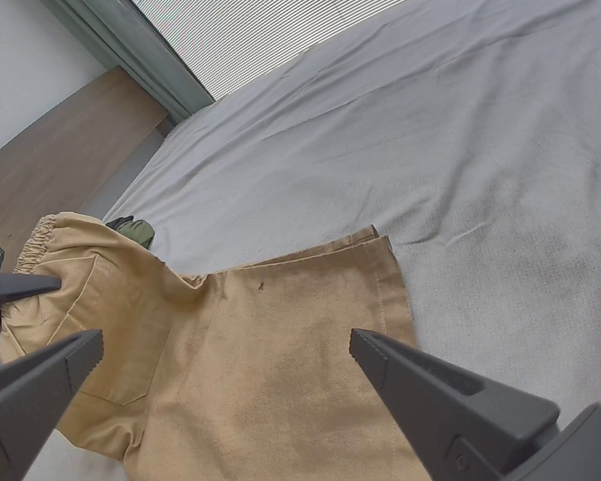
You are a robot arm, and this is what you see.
[request] The spot at pixel (460, 128) — depth?
[reply] I'd estimate 0.274 m.
[request] distance from camera to the spot at pixel (242, 324)?
[reply] About 0.256 m from the camera.
[request] camera to the spot at pixel (34, 199) distance pls
[reply] Close to 0.636 m.
[request] Compute the depth of the spot at pixel (393, 112) in camera coordinates.
[reply] The camera is 0.356 m from the spot at pixel (393, 112).
[request] Which is nearer to the camera, would you say: the spot at pixel (372, 30) or the spot at pixel (309, 240)?
[reply] That's the spot at pixel (309, 240).
[request] Camera-to-spot at pixel (155, 406) range?
[reply] Close to 0.220 m.
[request] Can you estimate how far the spot at pixel (309, 240) is from the spot at pixel (155, 406)?
[reply] About 0.232 m.
